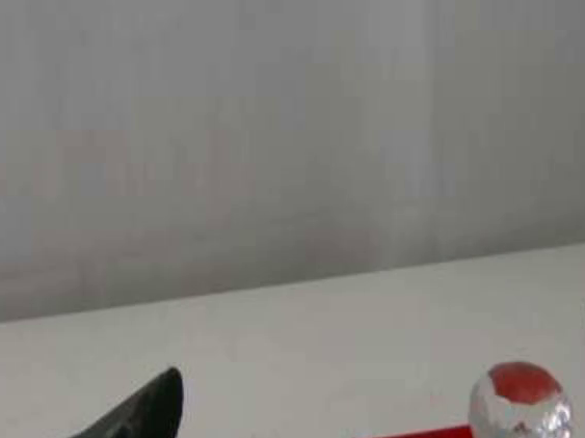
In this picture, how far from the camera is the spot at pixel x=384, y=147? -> About 0.464 metres
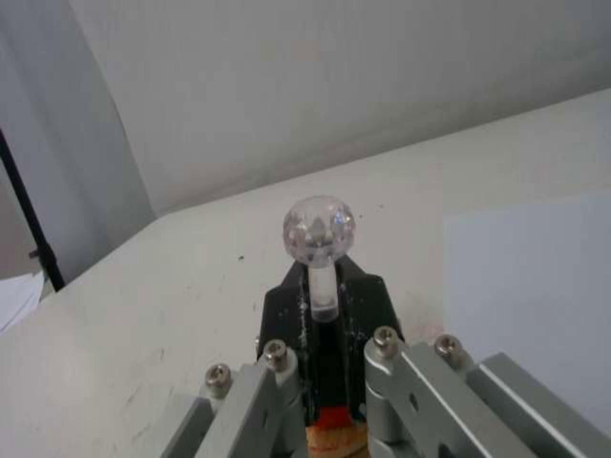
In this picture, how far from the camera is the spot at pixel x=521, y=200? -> About 0.234 metres
